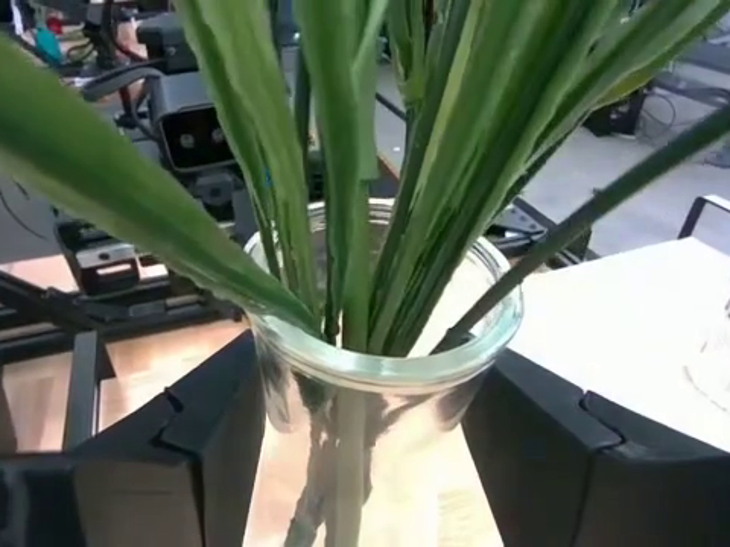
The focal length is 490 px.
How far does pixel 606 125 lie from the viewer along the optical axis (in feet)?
10.157

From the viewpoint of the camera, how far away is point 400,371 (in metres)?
0.071

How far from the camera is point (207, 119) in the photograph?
0.264 meters

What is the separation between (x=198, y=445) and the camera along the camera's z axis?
0.202ft

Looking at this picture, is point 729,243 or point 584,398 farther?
point 729,243

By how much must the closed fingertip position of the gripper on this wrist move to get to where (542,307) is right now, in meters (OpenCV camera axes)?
(0.103, 0.003, 0.192)

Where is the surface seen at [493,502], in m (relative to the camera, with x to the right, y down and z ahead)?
(0.022, 0.040, 0.088)

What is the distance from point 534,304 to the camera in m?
0.303

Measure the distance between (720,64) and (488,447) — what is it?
11.086 feet

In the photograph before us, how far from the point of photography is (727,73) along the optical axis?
2679 mm

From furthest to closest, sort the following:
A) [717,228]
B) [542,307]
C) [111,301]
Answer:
[111,301]
[717,228]
[542,307]

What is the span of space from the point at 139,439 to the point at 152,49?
0.304 meters

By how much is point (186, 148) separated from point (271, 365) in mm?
227

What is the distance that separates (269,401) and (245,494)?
0.016 m

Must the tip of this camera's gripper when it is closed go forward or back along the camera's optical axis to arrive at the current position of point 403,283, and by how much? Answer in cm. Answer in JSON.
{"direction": "back", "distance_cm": 3.2}

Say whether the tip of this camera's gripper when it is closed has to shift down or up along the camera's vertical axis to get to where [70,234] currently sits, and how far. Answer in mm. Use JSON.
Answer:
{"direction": "up", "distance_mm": 39}

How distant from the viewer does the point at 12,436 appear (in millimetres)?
359

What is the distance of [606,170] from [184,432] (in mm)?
3021

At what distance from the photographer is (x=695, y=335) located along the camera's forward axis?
273 millimetres

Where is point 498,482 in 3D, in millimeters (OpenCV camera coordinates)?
(22, 35, 85)

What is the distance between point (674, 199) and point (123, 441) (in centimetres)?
287.5

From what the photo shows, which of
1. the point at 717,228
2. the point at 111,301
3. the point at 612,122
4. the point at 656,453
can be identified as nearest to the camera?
the point at 656,453

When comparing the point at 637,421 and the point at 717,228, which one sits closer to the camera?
the point at 637,421

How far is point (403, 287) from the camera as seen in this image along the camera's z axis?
79 millimetres

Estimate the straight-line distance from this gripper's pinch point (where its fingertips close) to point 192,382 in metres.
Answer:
0.044

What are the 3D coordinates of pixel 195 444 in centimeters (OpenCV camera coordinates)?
(-2.2, 2.2, 6.1)
